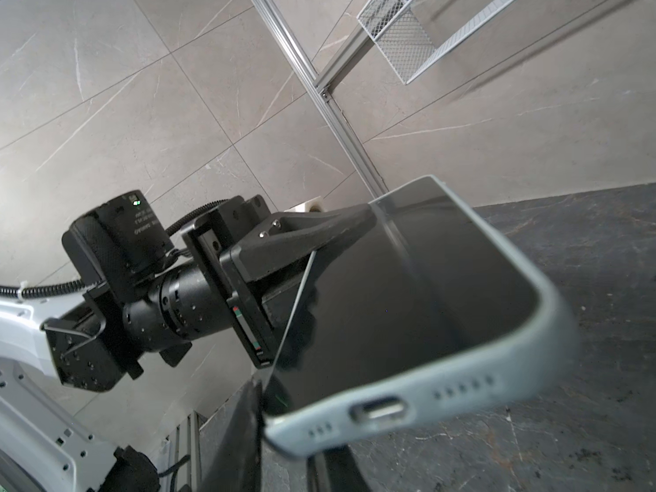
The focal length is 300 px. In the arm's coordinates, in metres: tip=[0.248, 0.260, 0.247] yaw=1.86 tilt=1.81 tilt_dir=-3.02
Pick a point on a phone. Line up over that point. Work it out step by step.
Phone: at (390, 367)
Spot straight below the gripper: below the picture
Offset right in the picture ~ 0.035 m
Offset up in the picture ~ -0.027 m (measured parallel to the ground, though from here the point appears above the landing spot)
Picture right, in the arm's axes = (cos(yaw), sin(yaw)) = (cos(1.86), sin(1.86)) = (-0.285, 0.958)
Picture up, in the arm's axes = (-sin(yaw), cos(yaw)) = (-0.958, -0.285)
Move = offset right * picture right + offset up * picture up = 0.035 * (-0.285, 0.958) + (-0.027) * (-0.958, -0.285) = (0.016, 0.041) m
Target = tip + move = (0.248, 0.260) + (0.016, 0.041) = (0.264, 0.301) m
Length of the move = sqrt(0.016**2 + 0.041**2) = 0.044 m
Lined up before the move (within 0.02 m)? 0.044 >= 0.02, so no
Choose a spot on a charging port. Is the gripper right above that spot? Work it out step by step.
Charging port: at (384, 408)
Spot straight below the gripper: below the picture
Offset right in the picture ~ 0.029 m
Offset up in the picture ~ -0.031 m (measured parallel to the ground, though from here the point appears above the landing spot)
Picture right, in the arm's axes = (cos(yaw), sin(yaw)) = (cos(1.86), sin(1.86)) = (-0.285, 0.958)
Picture up, in the arm's axes = (-sin(yaw), cos(yaw)) = (-0.958, -0.285)
Move = offset right * picture right + offset up * picture up = 0.029 * (-0.285, 0.958) + (-0.031) * (-0.958, -0.285) = (0.021, 0.037) m
Target = tip + move = (0.248, 0.260) + (0.021, 0.037) = (0.269, 0.297) m
Length of the move = sqrt(0.021**2 + 0.037**2) = 0.043 m
Lined up (within 0.02 m)? 0.043 >= 0.02, so no
